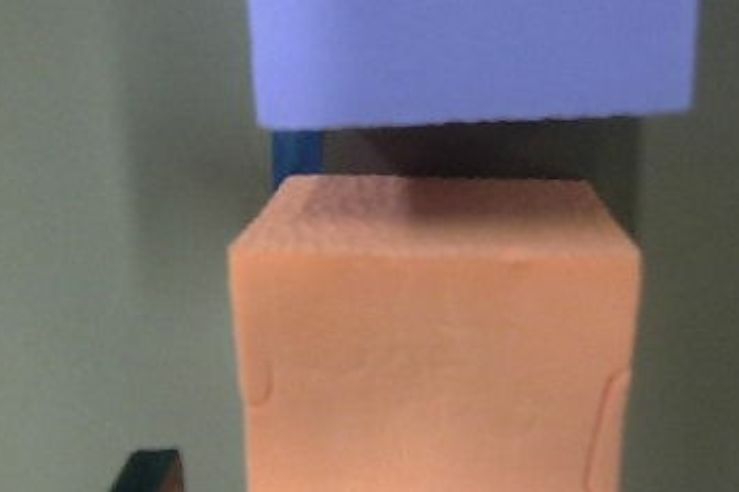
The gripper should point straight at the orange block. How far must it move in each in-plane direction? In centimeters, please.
left by 0.7 and up by 2.7
